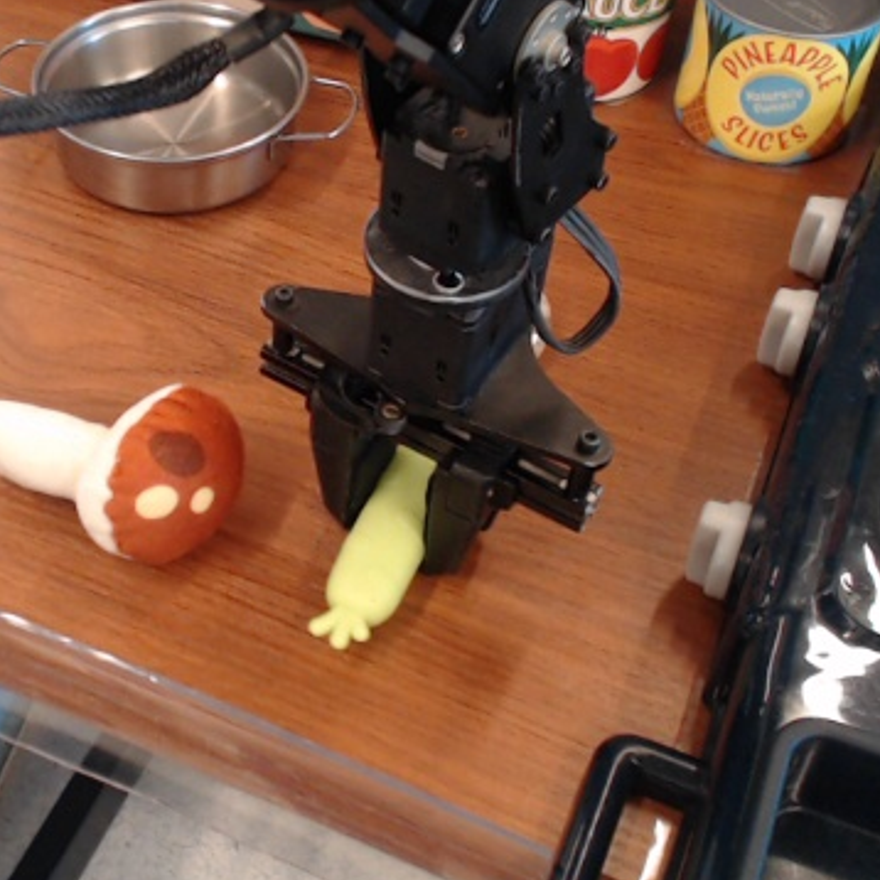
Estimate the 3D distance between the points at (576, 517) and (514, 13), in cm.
15.0
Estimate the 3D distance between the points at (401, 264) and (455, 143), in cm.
3.5
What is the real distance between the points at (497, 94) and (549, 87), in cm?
1.6
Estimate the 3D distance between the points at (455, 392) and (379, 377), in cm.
2.3
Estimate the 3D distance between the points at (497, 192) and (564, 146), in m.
0.02
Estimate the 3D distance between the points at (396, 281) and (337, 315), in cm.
5.8
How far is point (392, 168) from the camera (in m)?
0.34
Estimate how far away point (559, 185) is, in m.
0.34
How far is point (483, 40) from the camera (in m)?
0.28
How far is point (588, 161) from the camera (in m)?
0.34
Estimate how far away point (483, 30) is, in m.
0.28
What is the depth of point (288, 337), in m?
0.41
